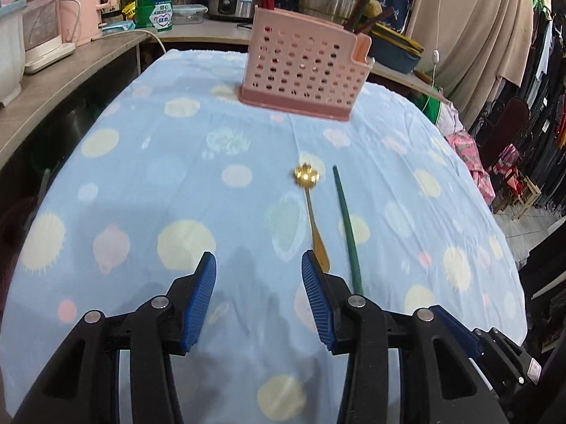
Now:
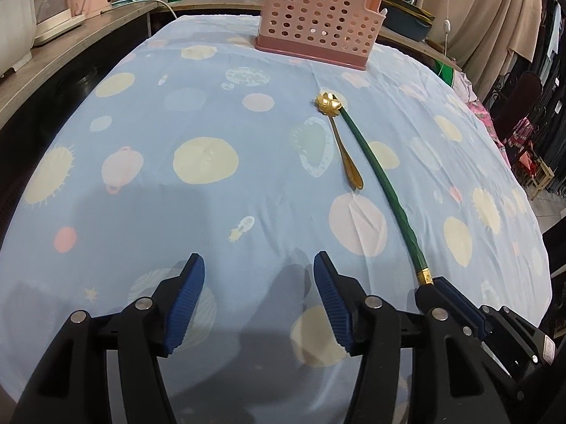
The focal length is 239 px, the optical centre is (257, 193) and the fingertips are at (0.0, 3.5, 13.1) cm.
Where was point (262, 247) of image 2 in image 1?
[234, 330]
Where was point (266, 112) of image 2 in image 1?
[244, 188]
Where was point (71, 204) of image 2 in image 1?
[67, 277]
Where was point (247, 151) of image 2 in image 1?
[224, 234]
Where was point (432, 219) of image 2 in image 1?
[395, 291]
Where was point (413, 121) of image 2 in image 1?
[391, 182]
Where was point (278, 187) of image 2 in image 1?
[250, 273]
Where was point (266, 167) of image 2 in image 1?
[240, 252]
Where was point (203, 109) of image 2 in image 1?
[184, 184]
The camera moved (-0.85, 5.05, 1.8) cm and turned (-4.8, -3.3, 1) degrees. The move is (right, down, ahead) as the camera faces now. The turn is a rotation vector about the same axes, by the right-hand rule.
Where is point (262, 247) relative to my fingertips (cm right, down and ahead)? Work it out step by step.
Same point in image 1: (234, 330)
Lens distortion: too large to triangulate
Depth: about 13.5 cm
Right of the camera = (x - centre x) * depth / focal length = (262 - 257) * 13.5 / 239 = 0.3 cm
Down from the camera = (y - centre y) * depth / focal length = (247 - 193) * 13.5 / 239 = 3.1 cm
Offset = (right, down, depth) - fingertips = (0.3, 3.1, 13.5) - (0.0, 3.5, 13.1) = (0.3, -0.4, 0.4) cm
Between the fingers? maybe
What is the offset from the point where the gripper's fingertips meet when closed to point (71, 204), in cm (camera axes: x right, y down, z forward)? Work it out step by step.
Same point in image 1: (67, 277)
Lens distortion: too large to triangulate
Depth: about 13.4 cm
Right of the camera: about -13.5 cm
Down from the camera: about 0.8 cm
Offset = (right, down, depth) - fingertips = (-13.5, 0.8, 13.4) - (0.0, 3.5, 13.1) = (-13.5, -2.7, 0.3) cm
Between the fingers? no
